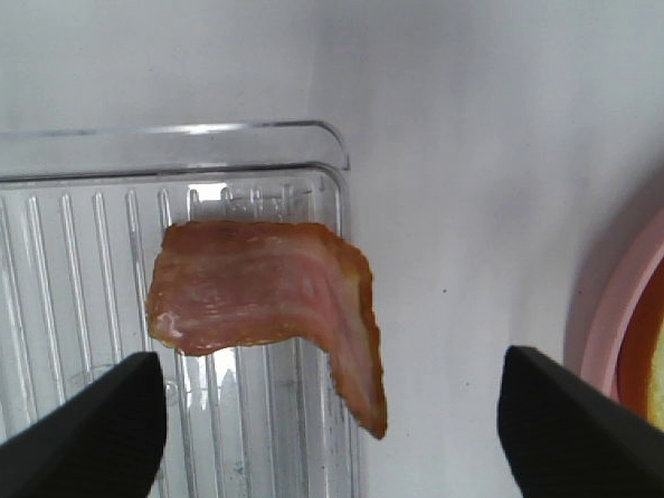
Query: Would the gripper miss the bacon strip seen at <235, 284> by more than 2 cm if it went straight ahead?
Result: Yep
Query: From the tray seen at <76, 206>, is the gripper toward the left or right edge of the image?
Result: Right
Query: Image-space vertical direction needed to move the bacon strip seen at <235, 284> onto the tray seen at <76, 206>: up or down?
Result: Up
